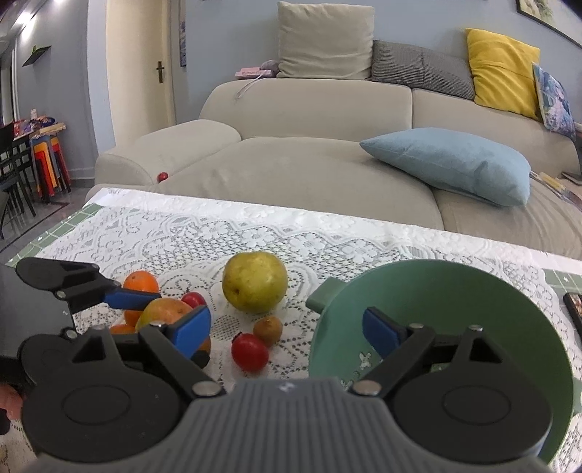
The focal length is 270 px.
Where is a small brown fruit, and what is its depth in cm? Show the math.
Location: (268, 328)
Edge pixels: (259, 319), (279, 338)
Apparent size = sqrt((279 - 259)^2 + (338 - 319)^2) = 28 px
True size ≈ 2.5 cm
Distance = focal length * true size / apparent size = 270 * 2.5 / 28 = 24.1 cm
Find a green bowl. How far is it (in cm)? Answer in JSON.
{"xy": [455, 302], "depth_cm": 20.9}
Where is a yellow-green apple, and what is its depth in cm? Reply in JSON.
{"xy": [255, 282], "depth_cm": 24.7}
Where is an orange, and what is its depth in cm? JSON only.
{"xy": [140, 282], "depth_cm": 26.7}
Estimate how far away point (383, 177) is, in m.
0.612
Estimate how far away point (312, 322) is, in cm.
26.7
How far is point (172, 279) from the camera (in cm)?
32.6
